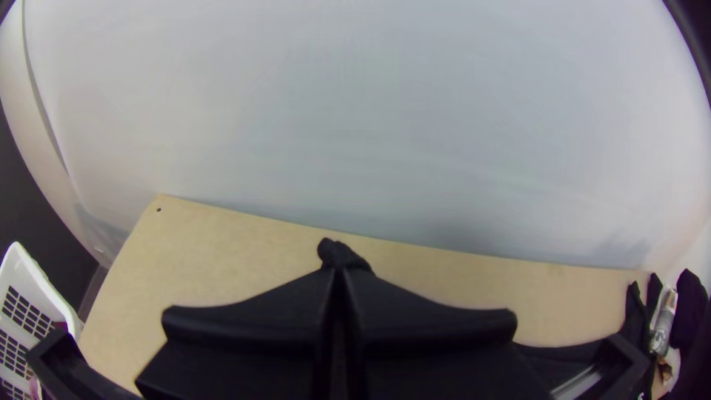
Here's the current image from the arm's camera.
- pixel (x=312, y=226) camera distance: 32 cm
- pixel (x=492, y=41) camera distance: 14 cm
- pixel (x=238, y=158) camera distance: 26 cm
